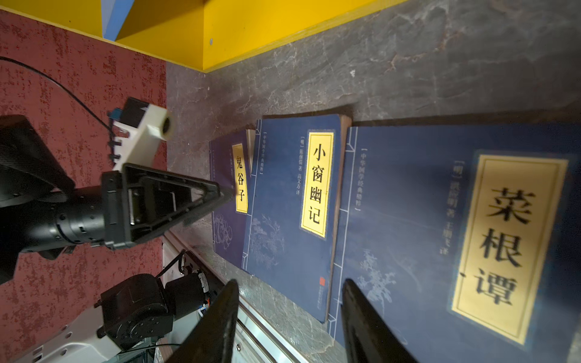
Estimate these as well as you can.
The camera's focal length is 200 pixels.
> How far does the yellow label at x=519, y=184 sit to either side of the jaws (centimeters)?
12.3 centimeters to the right
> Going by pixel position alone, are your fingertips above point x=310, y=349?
Yes
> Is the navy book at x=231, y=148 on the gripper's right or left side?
Left
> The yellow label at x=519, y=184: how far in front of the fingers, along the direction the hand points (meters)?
0.030 meters
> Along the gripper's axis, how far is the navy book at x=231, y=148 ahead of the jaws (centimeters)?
23.0 centimeters
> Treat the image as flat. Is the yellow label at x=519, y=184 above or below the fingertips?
Above
